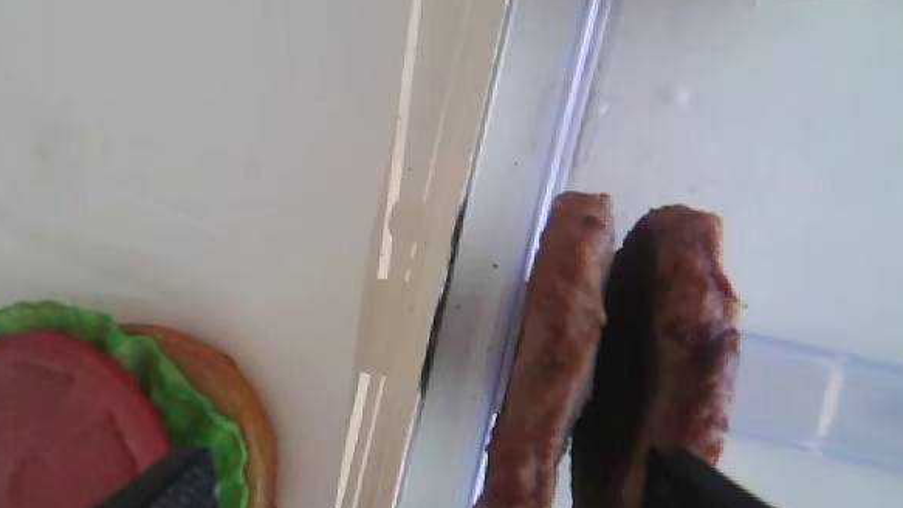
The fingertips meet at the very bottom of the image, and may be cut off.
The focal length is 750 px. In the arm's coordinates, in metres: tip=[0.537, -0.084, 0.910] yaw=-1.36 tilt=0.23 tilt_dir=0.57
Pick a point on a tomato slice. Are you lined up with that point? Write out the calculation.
Tomato slice: at (42, 426)
Going straight down, the gripper lands at: (457, 358)
Gap right in the picture ≈ -0.118 m
Gap up in the picture ≈ -0.016 m
Picture right, in the arm's axes = (cos(yaw), sin(yaw)) = (cos(-1.36), sin(-1.36)) = (0.209, -0.978)
Picture up, in the arm's axes = (-sin(yaw), cos(yaw)) = (0.978, 0.209)
Move = gap right * picture right + gap up * picture up = -0.118 * (0.209, -0.978) + (-0.016) * (0.978, 0.209) = (-0.040, 0.112) m
Goal = tip + move = (0.537, -0.084) + (-0.040, 0.112) = (0.497, 0.028) m
Length of the move = sqrt((-0.040)^2 + 0.112^2) = 0.119 m
Lined up (within 0.02 m)? 0.119 >= 0.02, so no
